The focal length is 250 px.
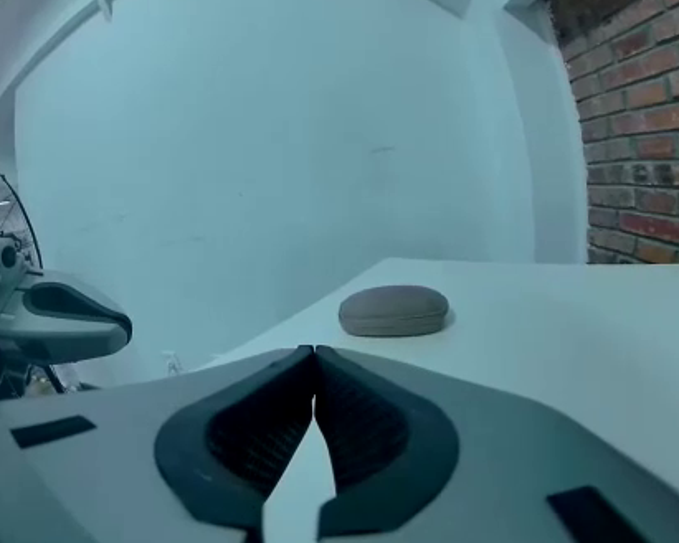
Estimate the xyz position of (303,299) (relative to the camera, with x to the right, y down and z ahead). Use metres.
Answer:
(-0.124, 0.099, 0.862)

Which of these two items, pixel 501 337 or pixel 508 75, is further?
pixel 508 75

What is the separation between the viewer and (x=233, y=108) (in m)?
0.65

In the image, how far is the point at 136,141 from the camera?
686 millimetres

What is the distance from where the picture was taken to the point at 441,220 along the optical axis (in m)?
0.75

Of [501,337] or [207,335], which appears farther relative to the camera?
[207,335]

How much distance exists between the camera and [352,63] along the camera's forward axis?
596mm

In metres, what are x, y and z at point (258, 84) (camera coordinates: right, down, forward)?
(-0.252, -0.589, 0.623)

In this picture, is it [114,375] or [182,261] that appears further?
[114,375]

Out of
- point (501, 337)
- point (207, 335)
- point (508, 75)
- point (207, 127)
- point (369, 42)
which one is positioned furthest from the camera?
point (207, 335)

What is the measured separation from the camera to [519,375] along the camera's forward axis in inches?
9.82

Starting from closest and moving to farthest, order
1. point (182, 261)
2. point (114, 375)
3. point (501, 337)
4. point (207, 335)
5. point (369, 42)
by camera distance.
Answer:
1. point (501, 337)
2. point (369, 42)
3. point (182, 261)
4. point (207, 335)
5. point (114, 375)

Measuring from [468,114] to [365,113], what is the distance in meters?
0.33

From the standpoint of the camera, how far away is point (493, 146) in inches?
25.61

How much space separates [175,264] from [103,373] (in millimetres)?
1104

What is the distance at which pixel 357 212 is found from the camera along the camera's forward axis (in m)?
0.75

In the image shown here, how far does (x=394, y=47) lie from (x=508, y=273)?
28.13 inches

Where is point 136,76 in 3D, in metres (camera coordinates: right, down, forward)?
(-0.798, -0.735, 0.593)

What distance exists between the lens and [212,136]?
683 mm

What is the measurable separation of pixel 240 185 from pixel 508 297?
2.536ft

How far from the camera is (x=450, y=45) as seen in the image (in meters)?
0.56

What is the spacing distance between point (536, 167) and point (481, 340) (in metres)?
0.55

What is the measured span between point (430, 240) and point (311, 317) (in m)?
0.49
